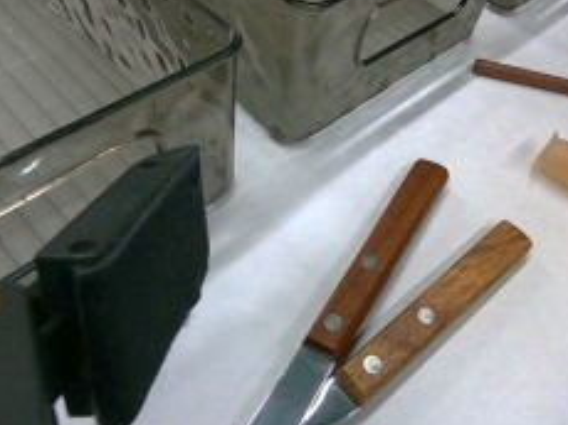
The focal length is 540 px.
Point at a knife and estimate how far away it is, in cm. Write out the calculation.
Pixel: (364, 376)
Opposite edges: (396, 316), (424, 347)
Size in the image = √((424 - 396)² + (347 - 316)²) = 42 px
Actual size ≈ 1.4 cm
Depth = focal length · actual size / size in the image = 540 · 1.4 / 42 = 18.0 cm
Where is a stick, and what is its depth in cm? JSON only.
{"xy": [490, 70], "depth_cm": 29.6}
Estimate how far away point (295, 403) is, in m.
0.163
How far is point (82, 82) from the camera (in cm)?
24.1
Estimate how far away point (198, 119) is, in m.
0.172
